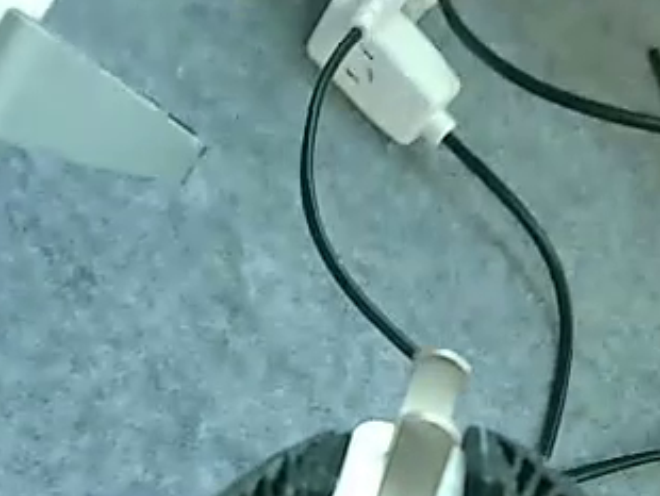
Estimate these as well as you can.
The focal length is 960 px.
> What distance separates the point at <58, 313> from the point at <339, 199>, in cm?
about 9.5 cm
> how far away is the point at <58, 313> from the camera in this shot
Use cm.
about 26.8 cm
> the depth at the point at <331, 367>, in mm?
about 288 mm
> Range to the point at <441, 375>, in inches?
about 4.6 in
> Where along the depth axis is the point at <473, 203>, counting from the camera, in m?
about 0.335 m
